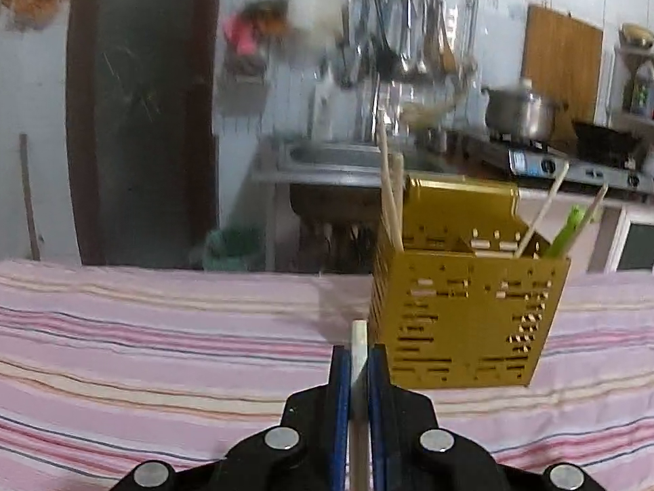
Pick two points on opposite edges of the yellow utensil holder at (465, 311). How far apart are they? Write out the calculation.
Actual size ≈ 18.2 cm
Edges: (463, 386), (478, 181)
Size in pixels = √((478 - 463)² + (386 - 181)²) = 206 px
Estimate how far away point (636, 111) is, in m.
1.552
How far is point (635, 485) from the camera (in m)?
0.236
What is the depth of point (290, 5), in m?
1.173
